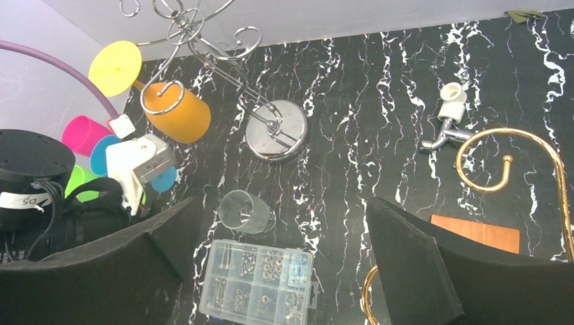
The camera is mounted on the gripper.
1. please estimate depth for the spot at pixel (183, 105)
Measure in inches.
18
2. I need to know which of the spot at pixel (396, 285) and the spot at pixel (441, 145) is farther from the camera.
spot at pixel (441, 145)
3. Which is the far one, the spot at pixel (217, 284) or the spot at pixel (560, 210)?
spot at pixel (217, 284)
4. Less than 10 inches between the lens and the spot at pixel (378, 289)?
No
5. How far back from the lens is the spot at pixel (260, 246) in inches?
21
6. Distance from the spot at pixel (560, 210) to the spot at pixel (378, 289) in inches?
12
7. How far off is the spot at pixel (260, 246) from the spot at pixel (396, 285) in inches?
18
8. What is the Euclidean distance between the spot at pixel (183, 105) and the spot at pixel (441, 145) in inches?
17
